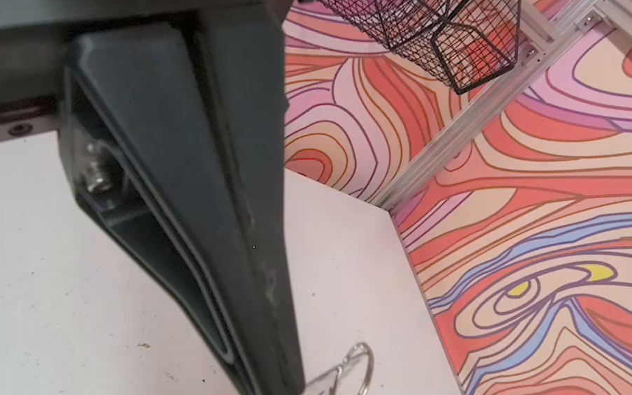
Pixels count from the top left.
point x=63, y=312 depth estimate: 0.38 meters.
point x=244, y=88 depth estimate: 0.10 meters.
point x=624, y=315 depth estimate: 0.60 meters.
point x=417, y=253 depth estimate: 0.87 meters.
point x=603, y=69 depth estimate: 0.71 meters.
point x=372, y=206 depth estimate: 0.87 meters.
